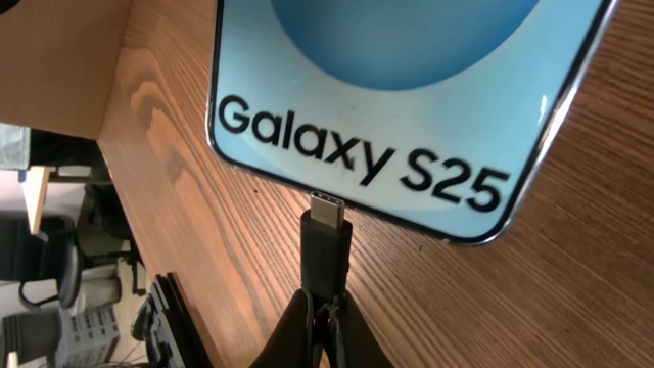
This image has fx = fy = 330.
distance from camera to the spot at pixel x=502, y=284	16.3 cm
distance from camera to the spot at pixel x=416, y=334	19.1 cm
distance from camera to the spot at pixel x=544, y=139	5.6 cm
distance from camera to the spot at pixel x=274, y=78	7.0 cm
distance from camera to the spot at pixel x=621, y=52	13.6 cm
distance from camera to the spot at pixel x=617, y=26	13.8 cm
